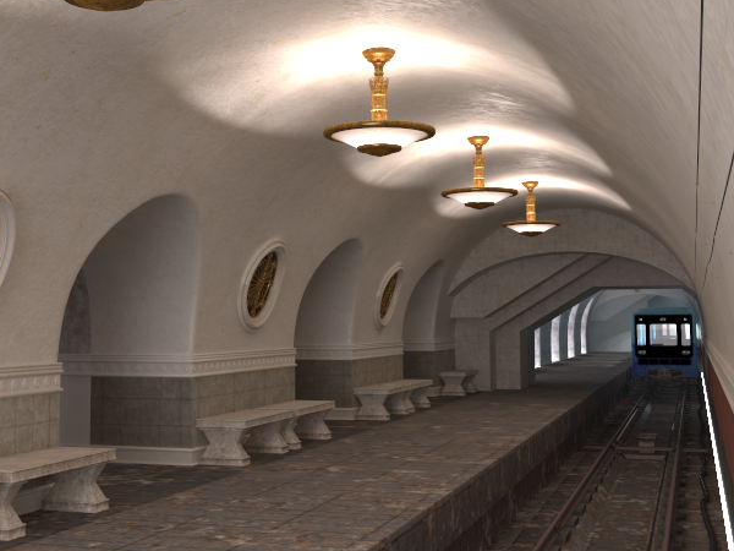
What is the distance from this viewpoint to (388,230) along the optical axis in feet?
57.8

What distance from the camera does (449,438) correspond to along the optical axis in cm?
1490

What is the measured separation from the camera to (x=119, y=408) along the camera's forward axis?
12.4 metres

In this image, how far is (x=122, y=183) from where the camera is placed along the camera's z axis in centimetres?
965

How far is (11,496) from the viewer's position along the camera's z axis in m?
8.02

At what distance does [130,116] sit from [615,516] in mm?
9771

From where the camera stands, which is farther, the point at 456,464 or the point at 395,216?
the point at 395,216

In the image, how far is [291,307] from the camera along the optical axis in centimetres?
1504

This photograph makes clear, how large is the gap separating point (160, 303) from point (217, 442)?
1.69 m

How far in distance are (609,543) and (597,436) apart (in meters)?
11.8

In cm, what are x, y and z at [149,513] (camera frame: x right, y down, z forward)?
(-180, 197, 903)

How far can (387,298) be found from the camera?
64.2 ft

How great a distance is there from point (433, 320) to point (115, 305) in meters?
12.1

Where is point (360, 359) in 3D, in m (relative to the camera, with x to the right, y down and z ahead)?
(-0.12, 1.40, 18.34)

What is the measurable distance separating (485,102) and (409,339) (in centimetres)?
1235

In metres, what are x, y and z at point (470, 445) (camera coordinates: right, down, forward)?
(1.33, 2.18, 14.15)

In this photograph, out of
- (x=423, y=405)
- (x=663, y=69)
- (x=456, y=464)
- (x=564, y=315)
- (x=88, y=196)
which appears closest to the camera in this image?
(x=663, y=69)

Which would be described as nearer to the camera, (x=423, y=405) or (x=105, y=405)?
(x=105, y=405)

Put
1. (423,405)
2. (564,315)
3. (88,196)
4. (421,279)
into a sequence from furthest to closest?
(564,315)
(421,279)
(423,405)
(88,196)

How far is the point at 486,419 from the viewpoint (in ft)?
58.8

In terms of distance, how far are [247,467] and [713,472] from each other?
34.2 ft

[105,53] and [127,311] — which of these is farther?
[127,311]

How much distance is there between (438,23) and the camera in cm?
853
